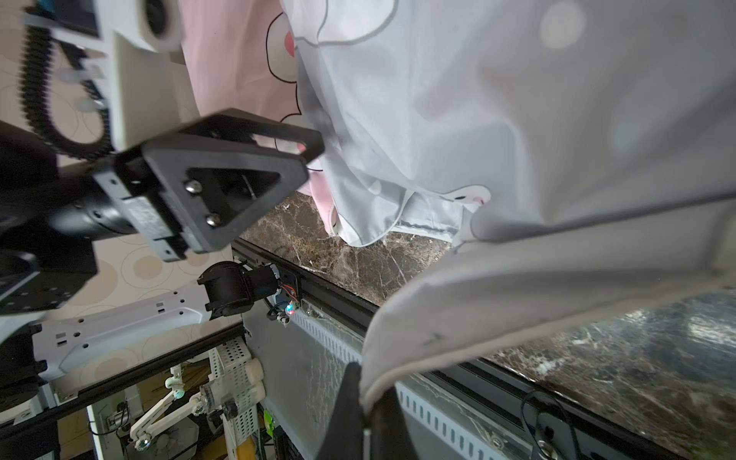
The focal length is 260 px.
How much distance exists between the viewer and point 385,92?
0.446 feet

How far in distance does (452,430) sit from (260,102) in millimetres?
409

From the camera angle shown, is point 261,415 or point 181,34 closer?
point 181,34

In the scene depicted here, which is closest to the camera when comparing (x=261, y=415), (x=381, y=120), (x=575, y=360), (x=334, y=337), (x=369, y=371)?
(x=369, y=371)

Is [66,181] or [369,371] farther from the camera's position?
[66,181]

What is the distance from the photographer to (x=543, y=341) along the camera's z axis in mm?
223

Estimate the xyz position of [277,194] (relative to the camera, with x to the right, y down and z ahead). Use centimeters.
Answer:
(-5.7, -2.1, 16.6)

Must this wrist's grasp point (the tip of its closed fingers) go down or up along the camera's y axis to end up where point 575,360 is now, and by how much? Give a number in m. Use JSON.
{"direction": "down", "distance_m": 0.049}

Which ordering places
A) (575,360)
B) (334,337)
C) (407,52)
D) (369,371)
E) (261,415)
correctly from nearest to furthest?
1. (369,371)
2. (407,52)
3. (575,360)
4. (334,337)
5. (261,415)

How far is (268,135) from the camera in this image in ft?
0.639

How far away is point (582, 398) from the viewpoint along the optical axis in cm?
21.0

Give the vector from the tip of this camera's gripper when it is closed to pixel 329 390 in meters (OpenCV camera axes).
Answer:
(-0.071, 0.242, 0.406)

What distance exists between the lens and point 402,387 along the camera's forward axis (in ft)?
1.153

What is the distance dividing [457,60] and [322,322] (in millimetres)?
446

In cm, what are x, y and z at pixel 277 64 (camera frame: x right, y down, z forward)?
(-8.7, -15.2, 25.5)

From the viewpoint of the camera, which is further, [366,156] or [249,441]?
[249,441]

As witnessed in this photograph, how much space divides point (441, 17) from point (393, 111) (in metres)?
0.042

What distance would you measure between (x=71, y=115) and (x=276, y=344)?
641 mm

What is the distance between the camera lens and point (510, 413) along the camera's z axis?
0.252 metres

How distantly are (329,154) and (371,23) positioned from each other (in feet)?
0.370

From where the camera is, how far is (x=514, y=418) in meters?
0.250

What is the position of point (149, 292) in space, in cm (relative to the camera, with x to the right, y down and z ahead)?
(-56.3, 15.5, 67.0)

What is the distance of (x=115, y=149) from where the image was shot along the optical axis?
15.5 centimetres

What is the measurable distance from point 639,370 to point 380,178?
224 millimetres

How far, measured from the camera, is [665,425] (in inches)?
6.99

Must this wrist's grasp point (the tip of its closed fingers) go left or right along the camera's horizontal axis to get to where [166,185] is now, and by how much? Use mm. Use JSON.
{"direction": "left", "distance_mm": 115}

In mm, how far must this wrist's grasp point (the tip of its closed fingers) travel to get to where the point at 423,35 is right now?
131
